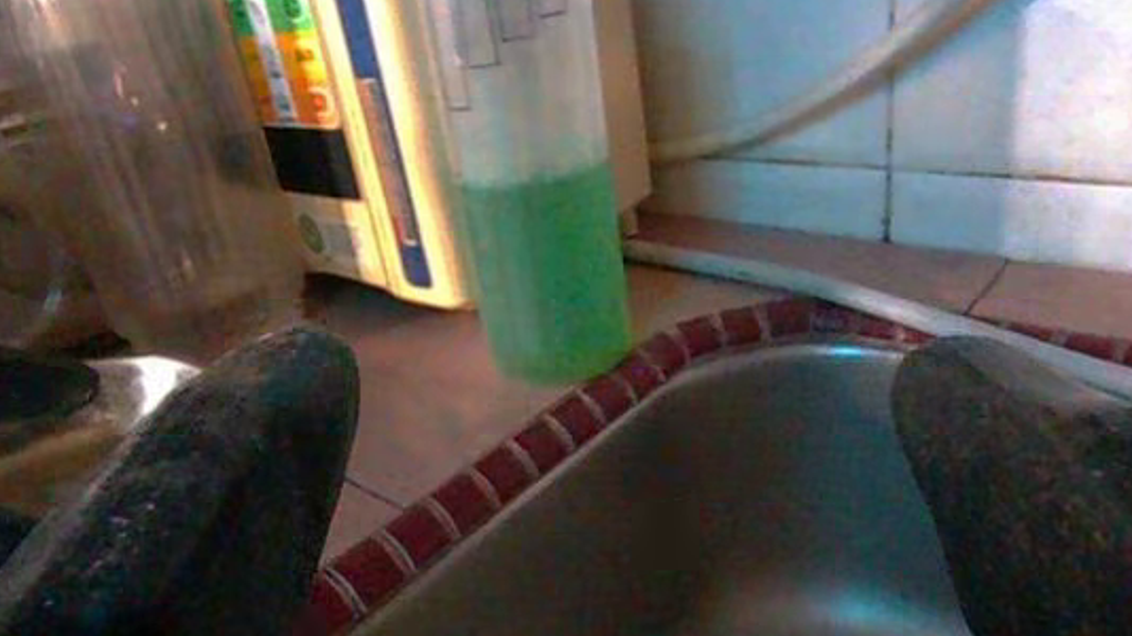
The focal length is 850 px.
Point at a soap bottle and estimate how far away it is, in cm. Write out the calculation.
Location: (522, 145)
Opposite edges: (442, 145), (606, 126)
Size in the image = sqrt((606 - 442)^2 + (145 - 126)^2) = 165 px
Real size ≈ 6.1 cm
Depth = focal length * real size / size in the image = 850 * 6.1 / 165 = 31.4 cm
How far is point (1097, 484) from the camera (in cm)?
6.6
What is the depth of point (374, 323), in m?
0.41
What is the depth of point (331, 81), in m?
0.35
